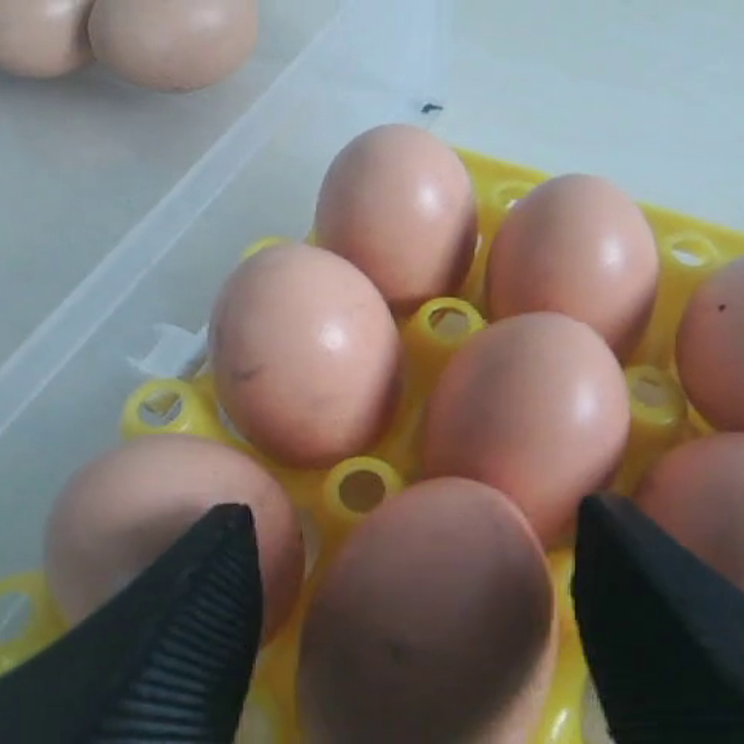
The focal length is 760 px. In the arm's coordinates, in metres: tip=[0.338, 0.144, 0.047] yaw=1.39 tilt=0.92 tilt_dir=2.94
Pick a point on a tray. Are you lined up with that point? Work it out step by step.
Tray: pixel (361, 489)
Where the gripper would land if lowered vertically: (415, 557)
Offset right in the image ~ -0.009 m
Offset up in the image ~ 0.021 m
Image right, in the arm's axes = (cos(yaw), sin(yaw)) = (cos(1.39), sin(1.39)) = (0.180, 0.984)
Image up, in the arm's axes = (-sin(yaw), cos(yaw)) = (-0.984, 0.180)
Move = offset right * image right + offset up * image up = -0.009 * (0.180, 0.984) + 0.021 * (-0.984, 0.180) = (-0.022, -0.005) m
New position = tip + move = (0.338, 0.144) + (-0.022, -0.005) = (0.316, 0.139) m
Length of the move = sqrt((-0.022)**2 + (-0.005)**2) = 0.023 m
Lined up (within 0.02 m)? 0.023 >= 0.02, so no
